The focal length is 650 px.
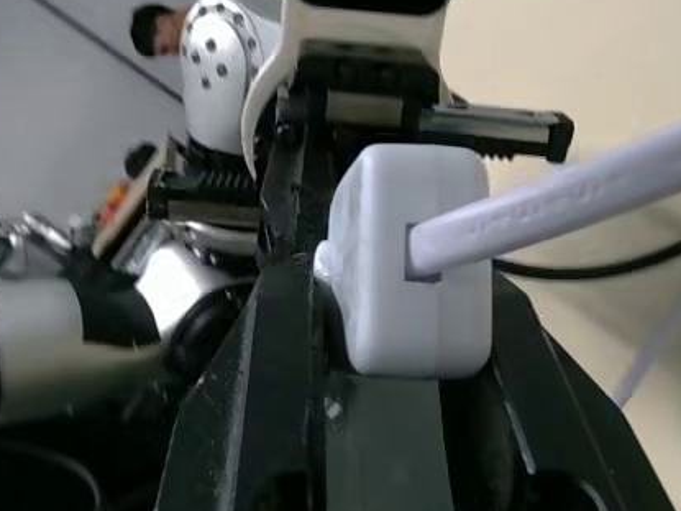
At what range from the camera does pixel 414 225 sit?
0.233 ft

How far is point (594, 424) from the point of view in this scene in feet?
0.214

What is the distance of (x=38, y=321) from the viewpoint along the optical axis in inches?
11.81

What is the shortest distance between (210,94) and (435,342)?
213 millimetres

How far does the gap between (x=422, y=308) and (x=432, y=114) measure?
11.1cm

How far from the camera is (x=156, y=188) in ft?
0.741

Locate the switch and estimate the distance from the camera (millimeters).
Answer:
(407, 250), 70 millimeters

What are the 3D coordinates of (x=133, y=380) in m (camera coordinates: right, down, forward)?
(-0.103, 0.062, 0.321)

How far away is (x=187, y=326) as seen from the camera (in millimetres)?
307

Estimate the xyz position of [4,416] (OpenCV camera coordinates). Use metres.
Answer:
(-0.158, 0.075, 0.299)

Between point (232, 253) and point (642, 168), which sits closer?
point (642, 168)

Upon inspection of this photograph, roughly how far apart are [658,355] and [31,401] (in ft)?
0.893

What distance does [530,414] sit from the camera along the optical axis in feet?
0.211

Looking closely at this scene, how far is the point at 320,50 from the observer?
165 mm

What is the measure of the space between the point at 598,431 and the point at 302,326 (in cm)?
3.2

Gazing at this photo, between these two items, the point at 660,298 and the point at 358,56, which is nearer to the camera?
the point at 358,56

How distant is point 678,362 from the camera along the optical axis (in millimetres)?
246

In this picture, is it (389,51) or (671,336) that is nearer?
(389,51)
